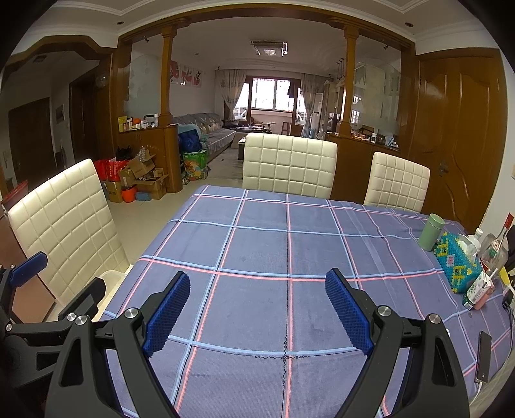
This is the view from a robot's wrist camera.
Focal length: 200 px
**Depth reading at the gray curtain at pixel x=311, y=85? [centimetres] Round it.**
459cm.

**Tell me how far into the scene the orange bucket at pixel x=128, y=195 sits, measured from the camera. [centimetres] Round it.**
Looks like 210cm.

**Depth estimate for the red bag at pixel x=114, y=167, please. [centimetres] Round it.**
Roughly 191cm from the viewpoint.

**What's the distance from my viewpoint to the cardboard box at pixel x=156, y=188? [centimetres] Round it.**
Looks like 215cm.

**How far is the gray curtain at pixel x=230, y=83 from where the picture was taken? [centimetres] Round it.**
Depth: 473cm.

